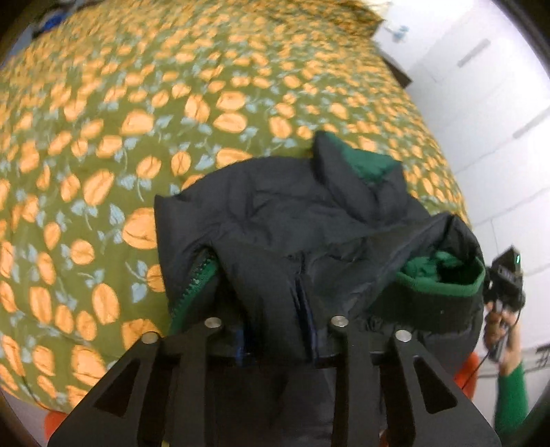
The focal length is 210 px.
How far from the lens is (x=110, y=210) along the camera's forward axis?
0.17 m

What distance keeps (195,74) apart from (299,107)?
201 mm

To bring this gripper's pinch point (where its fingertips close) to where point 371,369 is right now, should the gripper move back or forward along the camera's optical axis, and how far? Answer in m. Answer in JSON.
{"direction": "back", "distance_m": 0.078}

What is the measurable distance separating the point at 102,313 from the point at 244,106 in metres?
0.34

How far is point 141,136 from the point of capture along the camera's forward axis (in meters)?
0.21

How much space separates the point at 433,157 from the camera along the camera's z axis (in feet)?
1.73

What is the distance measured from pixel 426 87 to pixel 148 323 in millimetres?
2210

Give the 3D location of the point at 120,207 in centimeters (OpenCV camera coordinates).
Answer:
(-16.2, -1.9, 18.1)

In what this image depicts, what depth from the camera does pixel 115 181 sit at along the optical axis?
0.18 meters

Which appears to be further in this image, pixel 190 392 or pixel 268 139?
pixel 268 139

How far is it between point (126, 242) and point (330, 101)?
457 millimetres

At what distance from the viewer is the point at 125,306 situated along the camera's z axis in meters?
0.16

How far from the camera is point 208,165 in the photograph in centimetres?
24.0

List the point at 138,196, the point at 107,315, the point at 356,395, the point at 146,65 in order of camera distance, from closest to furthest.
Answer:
the point at 356,395 → the point at 107,315 → the point at 138,196 → the point at 146,65

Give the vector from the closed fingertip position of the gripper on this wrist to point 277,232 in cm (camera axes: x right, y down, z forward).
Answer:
(0.4, -2.8, 9.4)

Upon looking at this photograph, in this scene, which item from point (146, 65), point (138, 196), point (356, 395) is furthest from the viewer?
point (146, 65)

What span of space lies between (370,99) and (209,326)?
0.64 m

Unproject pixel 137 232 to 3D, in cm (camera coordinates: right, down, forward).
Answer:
(-13.7, 0.7, 18.4)

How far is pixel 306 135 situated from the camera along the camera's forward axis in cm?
32.4

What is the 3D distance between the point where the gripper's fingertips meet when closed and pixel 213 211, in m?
0.11

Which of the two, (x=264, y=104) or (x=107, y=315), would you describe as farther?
(x=264, y=104)

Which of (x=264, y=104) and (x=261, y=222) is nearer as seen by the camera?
(x=261, y=222)

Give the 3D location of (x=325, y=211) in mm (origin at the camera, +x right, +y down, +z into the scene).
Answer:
(65, -17, 257)

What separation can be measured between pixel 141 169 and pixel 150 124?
2.80 inches

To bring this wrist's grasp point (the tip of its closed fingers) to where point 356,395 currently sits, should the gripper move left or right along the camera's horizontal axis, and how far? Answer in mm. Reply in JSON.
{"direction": "right", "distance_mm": 24}

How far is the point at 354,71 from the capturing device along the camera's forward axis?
22.01 inches

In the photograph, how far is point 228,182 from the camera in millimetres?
223
